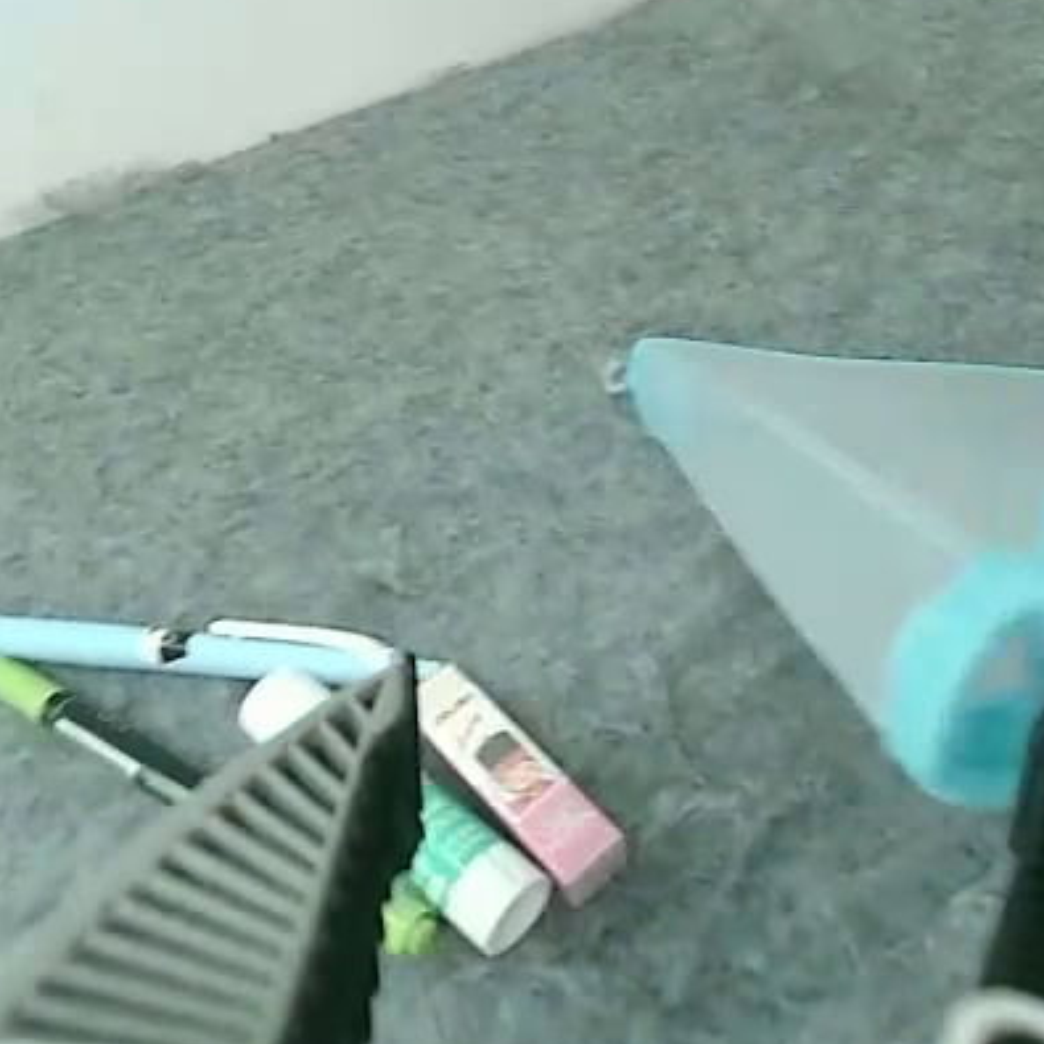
In the real world, the longest dimension of the pink eraser at pixel (569, 833) is about 5.6 cm.
Edge to edge, the pink eraser at pixel (569, 833) spans 1.5 cm.
The 3D distance between the blue pen at pixel (46, 640) and the pink eraser at pixel (569, 833) comes to 14.1 cm.
The blue pen at pixel (46, 640) is at a depth of 29.2 cm.
The depth of the pink eraser at pixel (569, 833) is 24.1 cm.
